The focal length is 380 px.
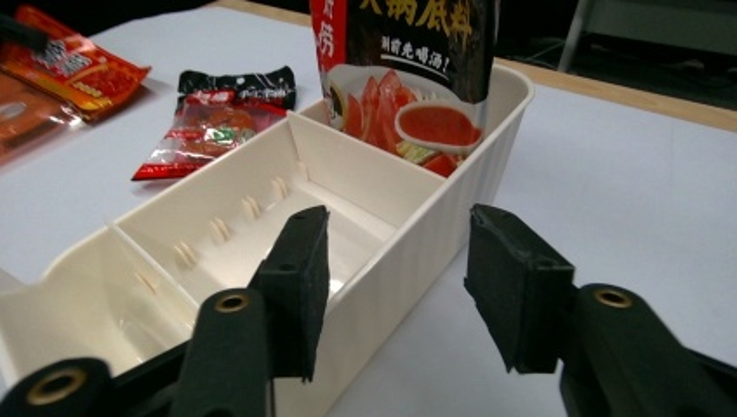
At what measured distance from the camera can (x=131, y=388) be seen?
6.1 centimetres

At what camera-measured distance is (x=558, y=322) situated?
0.237 feet

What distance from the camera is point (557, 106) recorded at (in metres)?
0.343

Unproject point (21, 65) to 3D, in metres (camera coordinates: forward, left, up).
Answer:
(0.402, 0.370, 0.153)

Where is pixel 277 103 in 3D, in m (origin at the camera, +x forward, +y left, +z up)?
(0.355, 0.085, 0.099)

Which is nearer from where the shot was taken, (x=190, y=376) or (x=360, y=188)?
(x=190, y=376)

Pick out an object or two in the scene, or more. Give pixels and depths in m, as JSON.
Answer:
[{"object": "cream-white box", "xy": [416, 226], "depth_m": 0.134}]

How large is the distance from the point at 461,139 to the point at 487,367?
11.1 cm

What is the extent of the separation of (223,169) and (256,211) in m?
0.039

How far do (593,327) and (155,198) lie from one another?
0.209 metres

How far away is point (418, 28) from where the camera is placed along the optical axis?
0.560ft

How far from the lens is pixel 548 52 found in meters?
1.828

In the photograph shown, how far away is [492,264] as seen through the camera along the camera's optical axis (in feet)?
0.278

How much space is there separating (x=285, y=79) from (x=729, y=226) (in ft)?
1.194

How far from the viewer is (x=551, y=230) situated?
0.796 feet

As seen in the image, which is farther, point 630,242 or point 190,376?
point 630,242

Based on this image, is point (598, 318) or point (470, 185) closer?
point (598, 318)

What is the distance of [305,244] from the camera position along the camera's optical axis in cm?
8.2
